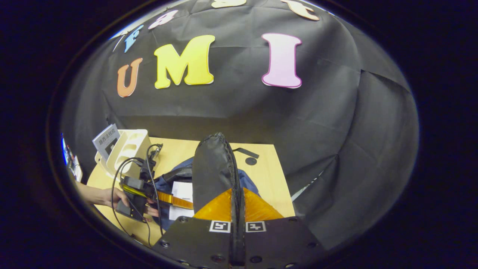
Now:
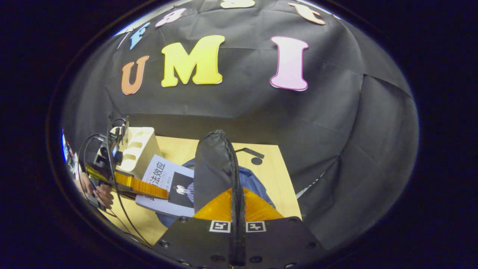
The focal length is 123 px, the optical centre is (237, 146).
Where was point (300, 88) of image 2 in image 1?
[294, 86]
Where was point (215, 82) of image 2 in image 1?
[207, 82]
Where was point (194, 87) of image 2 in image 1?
[187, 87]
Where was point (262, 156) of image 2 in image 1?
[257, 156]
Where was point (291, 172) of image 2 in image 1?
[287, 171]
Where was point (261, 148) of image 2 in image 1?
[256, 148]
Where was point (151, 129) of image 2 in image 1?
[145, 131]
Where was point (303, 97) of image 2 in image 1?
[297, 94]
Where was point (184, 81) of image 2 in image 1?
[177, 82]
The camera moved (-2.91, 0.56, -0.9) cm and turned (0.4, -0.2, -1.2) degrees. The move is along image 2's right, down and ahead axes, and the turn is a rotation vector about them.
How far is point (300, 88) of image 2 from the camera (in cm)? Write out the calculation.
In image 1: (294, 86)
Lens distortion: too large to triangulate
Depth by eye ≈ 43.7 cm
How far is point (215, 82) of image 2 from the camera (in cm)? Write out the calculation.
In image 1: (207, 82)
Lens distortion: too large to triangulate
Depth by eye ≈ 49.6 cm
